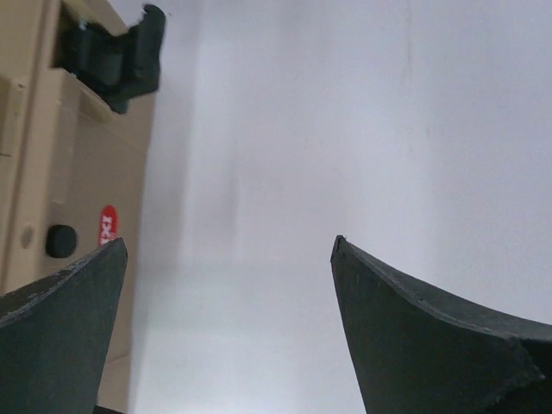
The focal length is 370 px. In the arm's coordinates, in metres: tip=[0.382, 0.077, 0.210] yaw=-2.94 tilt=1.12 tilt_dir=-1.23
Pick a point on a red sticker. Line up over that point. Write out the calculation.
Red sticker: pixel (109, 220)
Where the gripper would land: (292, 269)
Offset right in the picture ≈ -0.146 m
Offset up in the picture ≈ 0.040 m
Picture right, in the arm's axes = (cos(yaw), sin(yaw)) = (cos(-2.94), sin(-2.94)) = (-0.980, -0.200)
Picture up, in the arm's axes = (-sin(yaw), cos(yaw)) = (0.200, -0.980)
Move = offset right × picture right + offset up × picture up = -0.146 × (-0.980, -0.200) + 0.040 × (0.200, -0.980) = (0.151, -0.010) m
New position = tip + move = (0.382, 0.077) + (0.151, -0.010) = (0.533, 0.067) m
Length of the move = √(0.151² + (-0.010)²) = 0.151 m
Lined up to begin with (within 0.02 m)? 0.151 ≥ 0.02, so no
